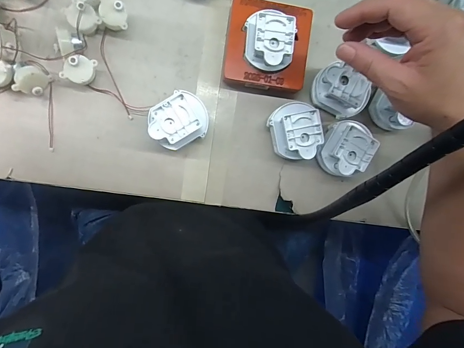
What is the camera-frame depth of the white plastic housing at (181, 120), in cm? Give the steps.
Edges: (147, 120), (209, 120)
Physical size across the view ≈ 7.5 cm
Size in pixels = 209 − 147 = 62 px
Focal length ≈ 290 px
Distance = focal length × physical size ÷ size in pixels = 290 × 7.5 ÷ 62 = 35.1 cm
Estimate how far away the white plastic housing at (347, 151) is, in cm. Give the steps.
Edges: (359, 122), (336, 176)
Physical size across the view ≈ 7.4 cm
Size in pixels = √((359 − 336)² + (176 − 122)²) = 59 px
Distance = focal length × physical size ÷ size in pixels = 290 × 7.4 ÷ 59 = 36.4 cm
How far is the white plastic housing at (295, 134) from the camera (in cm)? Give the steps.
Edges: (295, 101), (295, 160)
Physical size across the view ≈ 7.3 cm
Size in pixels = 160 − 101 = 59 px
Distance = focal length × physical size ÷ size in pixels = 290 × 7.3 ÷ 59 = 35.9 cm
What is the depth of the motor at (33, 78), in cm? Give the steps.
Edges: (13, 76), (48, 84)
Physical size across the view ≈ 4.3 cm
Size in pixels = √((48 − 13)² + (84 − 76)²) = 36 px
Distance = focal length × physical size ÷ size in pixels = 290 × 4.3 ÷ 36 = 34.6 cm
